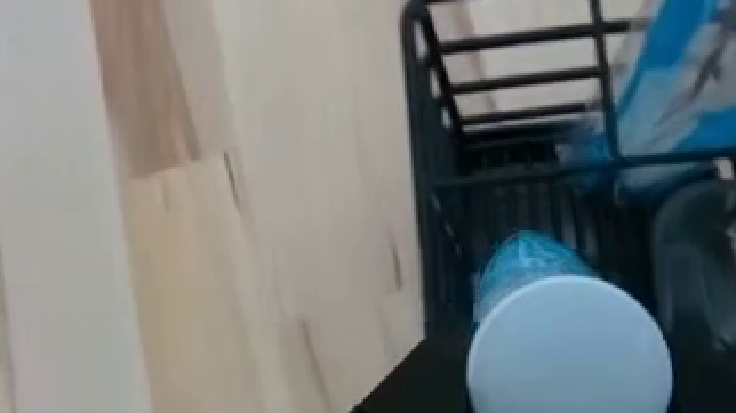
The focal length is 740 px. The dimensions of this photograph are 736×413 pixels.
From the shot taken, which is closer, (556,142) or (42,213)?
(556,142)

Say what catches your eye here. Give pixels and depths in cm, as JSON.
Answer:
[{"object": "white round cap", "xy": [565, 395], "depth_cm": 7.5}, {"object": "station", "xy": [501, 108], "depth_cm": 24.5}]

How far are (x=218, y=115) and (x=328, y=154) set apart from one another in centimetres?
4.2

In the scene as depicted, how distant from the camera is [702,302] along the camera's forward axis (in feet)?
0.499

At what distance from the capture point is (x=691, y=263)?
0.154 m

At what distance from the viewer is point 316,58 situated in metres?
0.265

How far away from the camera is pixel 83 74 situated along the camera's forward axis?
0.928ft

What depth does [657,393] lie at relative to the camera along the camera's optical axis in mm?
75

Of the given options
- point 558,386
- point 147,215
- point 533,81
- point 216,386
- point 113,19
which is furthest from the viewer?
point 113,19

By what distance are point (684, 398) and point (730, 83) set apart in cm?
7.1

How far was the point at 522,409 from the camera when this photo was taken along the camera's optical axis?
0.251 feet

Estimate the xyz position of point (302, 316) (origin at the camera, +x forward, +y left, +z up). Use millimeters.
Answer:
(242, 20, -35)

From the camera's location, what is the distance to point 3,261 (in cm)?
27.0

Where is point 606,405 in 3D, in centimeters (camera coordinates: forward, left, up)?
(7.5, -2.5, -2.1)

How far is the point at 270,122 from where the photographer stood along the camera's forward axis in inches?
10.32

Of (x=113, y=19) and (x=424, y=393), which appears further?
(x=113, y=19)

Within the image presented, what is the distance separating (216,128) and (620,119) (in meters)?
0.150

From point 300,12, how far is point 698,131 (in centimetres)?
16.6
